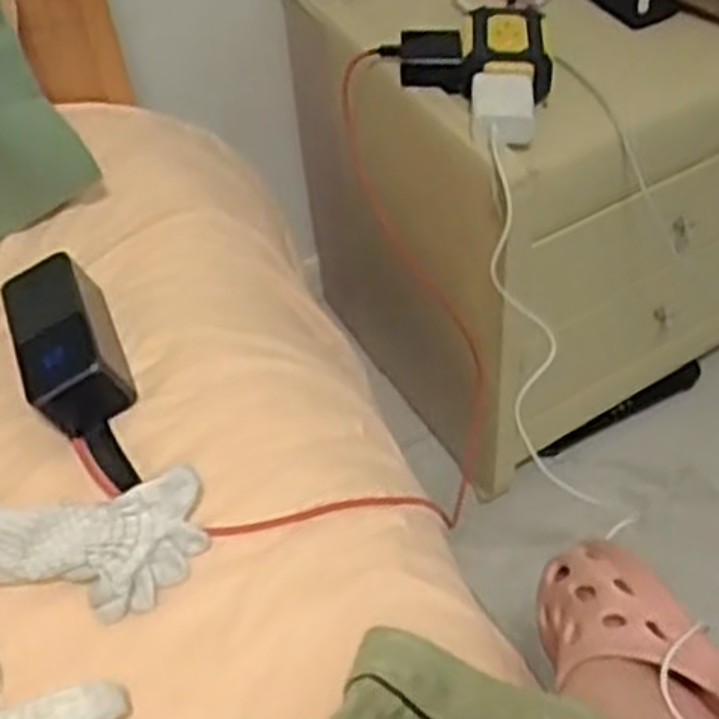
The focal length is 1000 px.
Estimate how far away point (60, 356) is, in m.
0.664
